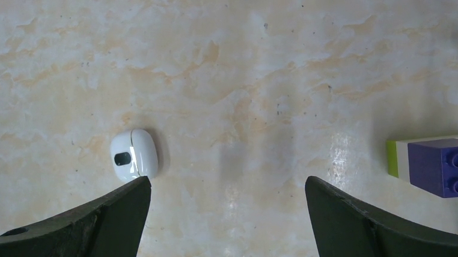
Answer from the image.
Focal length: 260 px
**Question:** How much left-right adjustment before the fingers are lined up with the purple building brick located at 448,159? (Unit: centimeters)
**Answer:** 13.4 centimeters right

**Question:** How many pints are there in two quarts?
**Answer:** There are four pints in two quarts.

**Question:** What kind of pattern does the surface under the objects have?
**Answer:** Marble-like tan veining

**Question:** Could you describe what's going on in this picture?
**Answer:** Two dark gripper fingers reach in from the bottom edge over a pale, shiny surface. A small white rounded object with a dark spot sits on the left, and purple, white and green toy-like bricks are at the right edge. The gripper isn't holding anything.

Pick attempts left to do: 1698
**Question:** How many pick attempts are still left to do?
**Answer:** 1698 pick attempts

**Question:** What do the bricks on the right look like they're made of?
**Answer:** Plastic

